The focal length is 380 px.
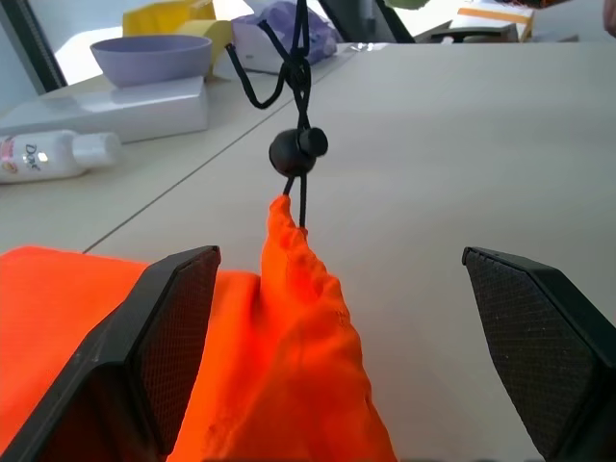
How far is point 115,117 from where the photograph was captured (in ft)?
1.157

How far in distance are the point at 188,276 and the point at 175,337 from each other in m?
0.014

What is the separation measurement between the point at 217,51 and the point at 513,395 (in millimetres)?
562

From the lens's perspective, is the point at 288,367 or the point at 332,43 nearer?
the point at 288,367

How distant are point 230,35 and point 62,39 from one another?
448mm

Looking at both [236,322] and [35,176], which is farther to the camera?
[35,176]

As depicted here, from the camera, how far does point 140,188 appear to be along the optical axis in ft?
0.952

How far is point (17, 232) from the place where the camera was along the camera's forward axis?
257 millimetres

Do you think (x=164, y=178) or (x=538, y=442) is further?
(x=164, y=178)

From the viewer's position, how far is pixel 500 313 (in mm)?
86

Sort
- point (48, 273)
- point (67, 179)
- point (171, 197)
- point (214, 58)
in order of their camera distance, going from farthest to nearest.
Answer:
point (214, 58)
point (67, 179)
point (171, 197)
point (48, 273)

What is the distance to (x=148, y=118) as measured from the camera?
0.360 m

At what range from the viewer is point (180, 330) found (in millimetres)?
75

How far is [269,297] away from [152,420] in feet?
0.246

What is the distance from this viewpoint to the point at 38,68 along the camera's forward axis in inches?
28.51

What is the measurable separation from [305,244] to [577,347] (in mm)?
89

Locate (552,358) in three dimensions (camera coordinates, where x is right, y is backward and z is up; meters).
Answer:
(0.044, -0.068, -0.022)

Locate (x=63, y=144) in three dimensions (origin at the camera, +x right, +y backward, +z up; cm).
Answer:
(-19.5, -30.3, 7.2)

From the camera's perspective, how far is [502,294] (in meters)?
0.085

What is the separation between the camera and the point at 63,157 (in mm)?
303

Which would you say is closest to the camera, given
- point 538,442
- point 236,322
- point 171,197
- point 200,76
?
point 538,442

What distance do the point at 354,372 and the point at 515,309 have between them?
0.129 ft

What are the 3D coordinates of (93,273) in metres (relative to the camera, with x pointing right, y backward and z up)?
(-0.092, -0.163, -0.017)
